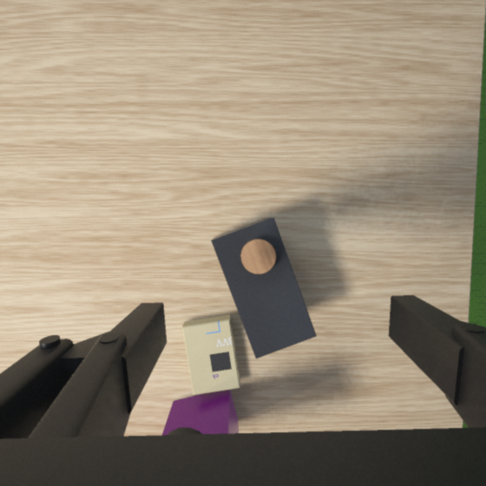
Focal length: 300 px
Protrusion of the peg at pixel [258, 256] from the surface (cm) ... 0.7
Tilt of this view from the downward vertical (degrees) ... 4
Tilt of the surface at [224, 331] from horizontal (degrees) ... 0
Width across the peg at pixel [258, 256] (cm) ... 2.0
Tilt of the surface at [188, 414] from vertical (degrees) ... 0
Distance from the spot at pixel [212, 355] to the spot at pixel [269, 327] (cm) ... 6.3
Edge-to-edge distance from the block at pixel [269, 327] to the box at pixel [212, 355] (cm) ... 1.1
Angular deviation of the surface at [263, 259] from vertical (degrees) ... 90
